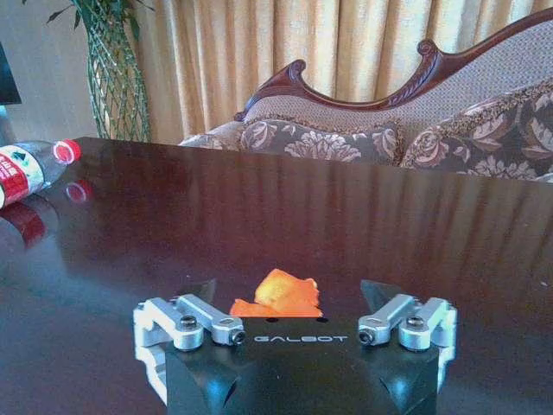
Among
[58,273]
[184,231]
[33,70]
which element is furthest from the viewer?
[33,70]

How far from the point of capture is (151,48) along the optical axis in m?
2.407

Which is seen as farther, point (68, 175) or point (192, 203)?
point (68, 175)

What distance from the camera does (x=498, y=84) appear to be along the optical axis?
1294 mm

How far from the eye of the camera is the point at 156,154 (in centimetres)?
56.5

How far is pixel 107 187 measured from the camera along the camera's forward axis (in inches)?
17.30

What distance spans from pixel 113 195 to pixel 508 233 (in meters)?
0.430

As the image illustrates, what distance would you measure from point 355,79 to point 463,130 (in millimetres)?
976

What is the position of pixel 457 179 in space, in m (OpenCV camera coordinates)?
(0.236, -0.039, 0.430)

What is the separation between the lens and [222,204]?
38.6cm

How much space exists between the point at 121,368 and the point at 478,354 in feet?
0.697

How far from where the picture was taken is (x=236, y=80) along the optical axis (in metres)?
2.316

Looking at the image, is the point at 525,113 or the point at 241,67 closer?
the point at 525,113

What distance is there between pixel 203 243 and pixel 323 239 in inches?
4.38

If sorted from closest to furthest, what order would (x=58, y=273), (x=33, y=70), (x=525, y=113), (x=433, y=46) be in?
(x=58, y=273), (x=525, y=113), (x=433, y=46), (x=33, y=70)

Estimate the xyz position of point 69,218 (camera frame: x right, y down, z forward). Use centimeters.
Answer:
(-22.1, 0.9, 36.5)

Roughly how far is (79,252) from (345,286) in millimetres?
240

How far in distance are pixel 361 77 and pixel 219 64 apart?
953 mm

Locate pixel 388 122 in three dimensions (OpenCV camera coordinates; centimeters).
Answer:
(48.4, -36.8, 141.5)

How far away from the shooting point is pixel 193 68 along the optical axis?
238.2 centimetres

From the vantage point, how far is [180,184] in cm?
44.3

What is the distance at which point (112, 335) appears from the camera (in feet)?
0.728

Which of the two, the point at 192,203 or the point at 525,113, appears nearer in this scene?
the point at 192,203
